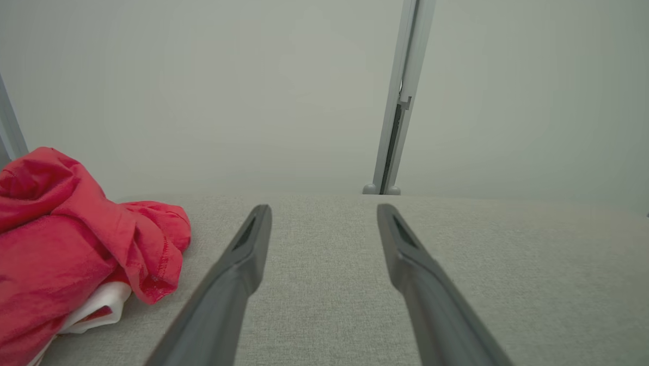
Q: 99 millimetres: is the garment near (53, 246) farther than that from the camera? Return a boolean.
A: true
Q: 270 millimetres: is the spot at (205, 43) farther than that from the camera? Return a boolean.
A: true
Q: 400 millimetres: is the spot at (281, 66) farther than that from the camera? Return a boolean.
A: true
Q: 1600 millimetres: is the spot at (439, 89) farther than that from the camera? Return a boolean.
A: false
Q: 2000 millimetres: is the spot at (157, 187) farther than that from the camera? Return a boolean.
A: false
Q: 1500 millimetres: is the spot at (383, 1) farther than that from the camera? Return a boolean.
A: false
